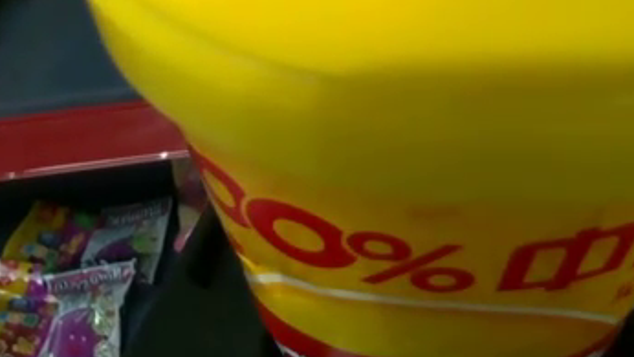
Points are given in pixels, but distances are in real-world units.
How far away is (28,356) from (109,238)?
0.160 metres

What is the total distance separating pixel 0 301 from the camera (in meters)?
0.781

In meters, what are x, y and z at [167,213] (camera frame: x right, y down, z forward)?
(-0.197, 0.046, 0.827)

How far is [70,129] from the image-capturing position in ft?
1.231

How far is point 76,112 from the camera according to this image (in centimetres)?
37.2

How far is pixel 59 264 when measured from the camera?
79.9cm

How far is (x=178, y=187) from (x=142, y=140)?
47.8cm

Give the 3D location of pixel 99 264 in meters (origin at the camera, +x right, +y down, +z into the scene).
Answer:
(-0.264, 0.105, 0.772)

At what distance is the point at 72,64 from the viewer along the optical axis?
1.313ft

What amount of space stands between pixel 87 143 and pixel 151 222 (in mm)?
459

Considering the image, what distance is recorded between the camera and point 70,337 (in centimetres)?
72.3

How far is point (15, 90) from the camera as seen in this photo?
391 millimetres

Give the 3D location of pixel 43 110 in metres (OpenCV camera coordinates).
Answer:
(-0.166, -0.042, 0.379)

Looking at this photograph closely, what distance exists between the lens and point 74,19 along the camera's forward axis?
1.458 ft

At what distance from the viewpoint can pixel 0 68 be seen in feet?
1.355
